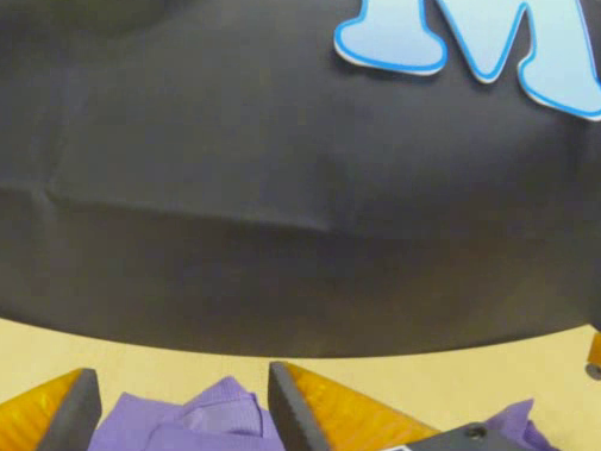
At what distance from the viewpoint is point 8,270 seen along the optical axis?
0.378m

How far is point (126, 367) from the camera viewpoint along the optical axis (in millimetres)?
358

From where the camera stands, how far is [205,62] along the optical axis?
332mm

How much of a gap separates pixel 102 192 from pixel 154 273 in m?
0.117

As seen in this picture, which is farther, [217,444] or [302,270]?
[302,270]

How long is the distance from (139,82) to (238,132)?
11.7 centimetres

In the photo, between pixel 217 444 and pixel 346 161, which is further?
pixel 346 161

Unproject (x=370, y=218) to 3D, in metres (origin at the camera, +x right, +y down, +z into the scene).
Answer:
(0.076, -0.008, 0.403)

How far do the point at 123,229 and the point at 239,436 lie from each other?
0.887ft

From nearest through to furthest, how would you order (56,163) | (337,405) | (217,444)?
(337,405), (217,444), (56,163)

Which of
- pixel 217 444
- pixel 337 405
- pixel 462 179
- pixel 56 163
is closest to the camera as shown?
pixel 337 405

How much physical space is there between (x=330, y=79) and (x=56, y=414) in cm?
36.3

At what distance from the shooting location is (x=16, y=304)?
0.396 m

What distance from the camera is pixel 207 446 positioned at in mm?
279

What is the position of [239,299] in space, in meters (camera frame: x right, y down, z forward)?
(-0.066, 0.095, 0.421)

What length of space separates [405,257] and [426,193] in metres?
0.086

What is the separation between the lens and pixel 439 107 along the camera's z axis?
364 mm

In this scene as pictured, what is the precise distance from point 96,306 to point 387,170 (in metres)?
0.378

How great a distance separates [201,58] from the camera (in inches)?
13.05

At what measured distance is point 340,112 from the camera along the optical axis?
0.360 m

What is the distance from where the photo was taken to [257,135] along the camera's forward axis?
1.176 ft

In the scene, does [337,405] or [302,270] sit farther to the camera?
[302,270]

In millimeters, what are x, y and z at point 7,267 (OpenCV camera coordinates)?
(-365, 70, 377)
